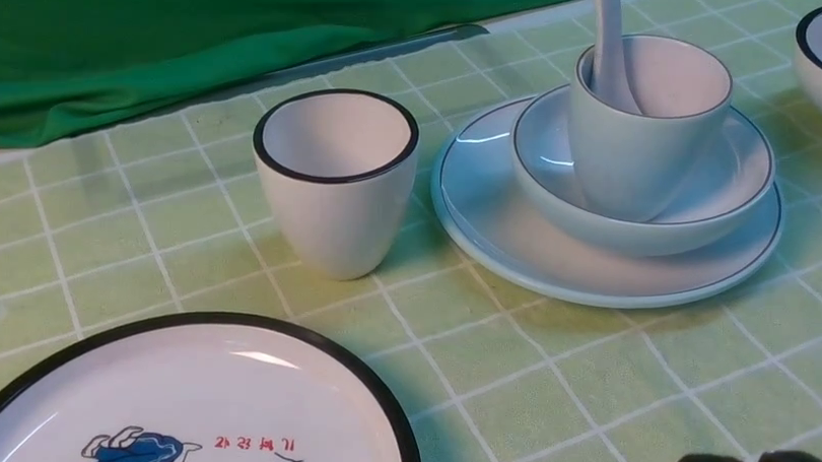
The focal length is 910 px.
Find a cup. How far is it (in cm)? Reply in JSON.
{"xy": [335, 139], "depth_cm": 44.8}
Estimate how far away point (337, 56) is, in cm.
60.6
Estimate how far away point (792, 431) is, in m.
0.39
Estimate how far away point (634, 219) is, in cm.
46.0
